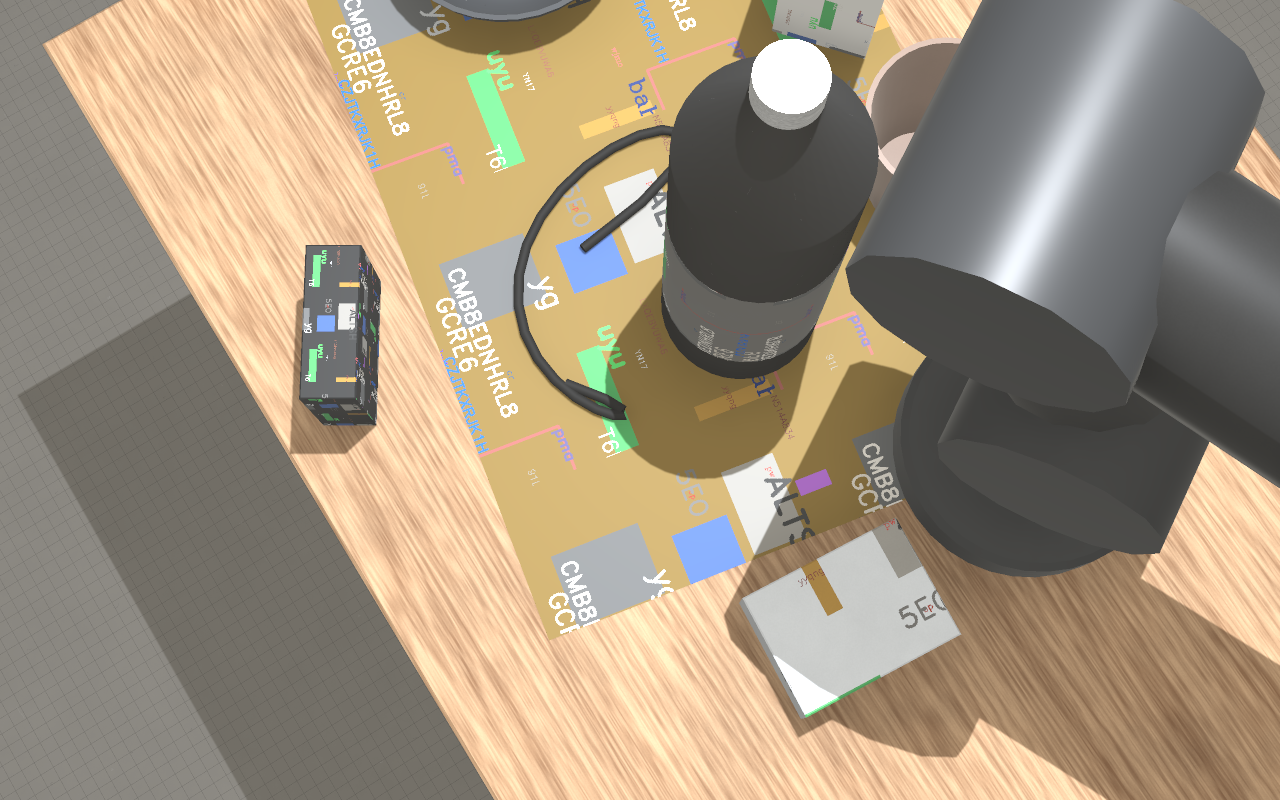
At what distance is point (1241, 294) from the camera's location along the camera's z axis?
545 millimetres

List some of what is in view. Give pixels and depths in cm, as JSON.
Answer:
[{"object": "bottle", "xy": [761, 207], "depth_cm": 66.0}]

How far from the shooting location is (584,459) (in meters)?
0.896

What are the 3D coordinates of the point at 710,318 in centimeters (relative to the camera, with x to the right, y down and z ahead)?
(3.5, -4.0, 80.2)

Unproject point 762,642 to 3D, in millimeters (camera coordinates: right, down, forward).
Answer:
(65, 128, 863)

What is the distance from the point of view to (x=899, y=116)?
2.982ft

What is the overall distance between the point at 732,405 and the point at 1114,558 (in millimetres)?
222

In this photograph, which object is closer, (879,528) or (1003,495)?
(1003,495)

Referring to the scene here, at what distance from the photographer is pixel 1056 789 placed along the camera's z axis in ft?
2.818

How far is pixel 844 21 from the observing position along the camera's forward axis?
90.9cm

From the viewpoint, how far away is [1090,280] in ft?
1.741

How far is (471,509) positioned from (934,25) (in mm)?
387

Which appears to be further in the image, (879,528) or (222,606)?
(222,606)

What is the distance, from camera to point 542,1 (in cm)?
93.9

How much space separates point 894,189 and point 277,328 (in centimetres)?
44.6

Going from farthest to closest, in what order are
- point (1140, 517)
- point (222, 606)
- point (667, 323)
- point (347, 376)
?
point (222, 606) > point (667, 323) > point (347, 376) > point (1140, 517)

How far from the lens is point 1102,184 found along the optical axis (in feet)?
1.752

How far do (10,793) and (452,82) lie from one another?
3.355 ft
